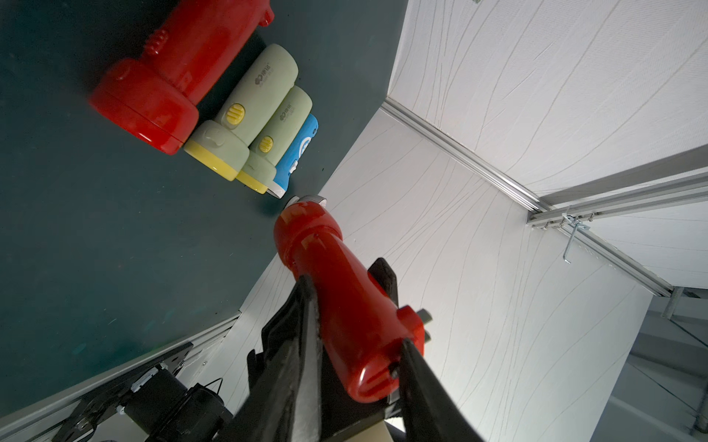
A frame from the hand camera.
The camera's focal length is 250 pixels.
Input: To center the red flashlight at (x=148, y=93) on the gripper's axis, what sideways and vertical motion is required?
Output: Left: 4.3in / up: 3.2in
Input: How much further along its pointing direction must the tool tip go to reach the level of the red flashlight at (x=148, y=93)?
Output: 3.3in
